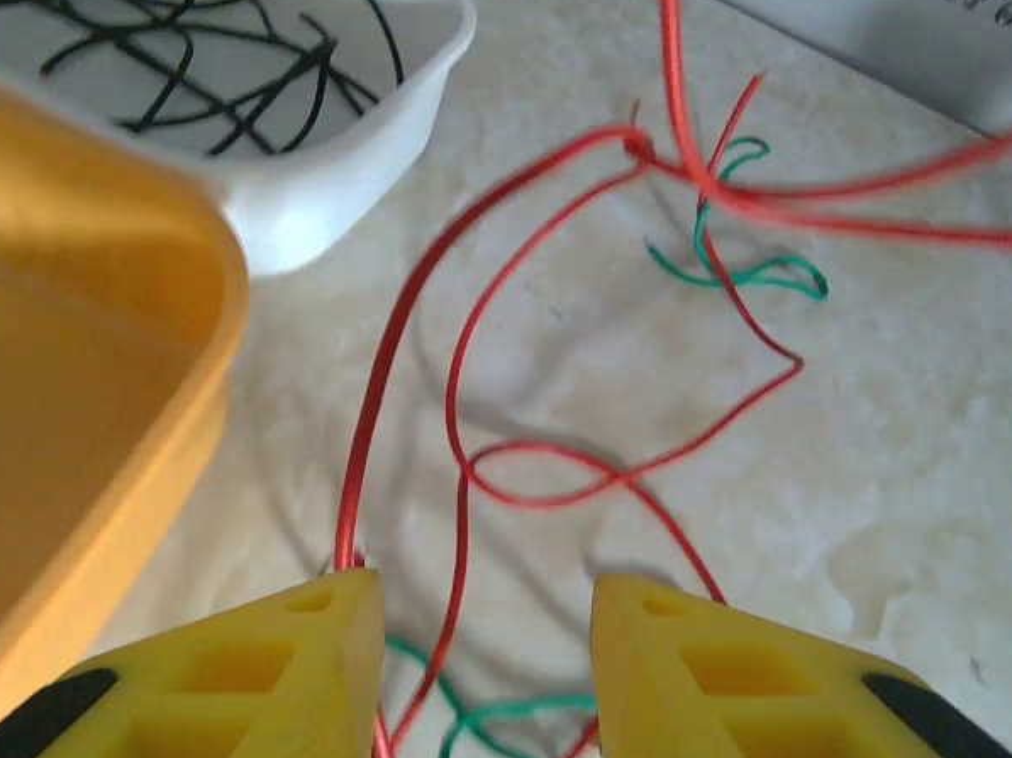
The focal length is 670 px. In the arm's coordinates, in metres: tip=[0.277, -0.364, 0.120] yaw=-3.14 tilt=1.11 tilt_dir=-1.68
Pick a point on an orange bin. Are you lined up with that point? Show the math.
Orange bin: at (99, 284)
Spot straight below the gripper: (399, 721)
Gap right in the image ≈ -0.110 m
Gap up in the image ≈ 0.117 m
Image right, in the arm's axes = (cos(yaw), sin(yaw)) = (cos(-3.14), sin(-3.14)) = (-1.000, -0.002)
Image up, in the arm's axes = (-sin(yaw), cos(yaw)) = (0.002, -1.000)
Move = gap right × image right + gap up × image up = -0.110 × (-1.000, -0.002) + 0.117 × (0.002, -1.000) = (0.110, -0.117) m
New position = tip + move = (0.277, -0.364) + (0.110, -0.117) = (0.387, -0.481) m
Length of the move = √(0.110² + (-0.117)²) = 0.161 m
Lined up (within 0.02 m)? 0.161 ≥ 0.02, so no
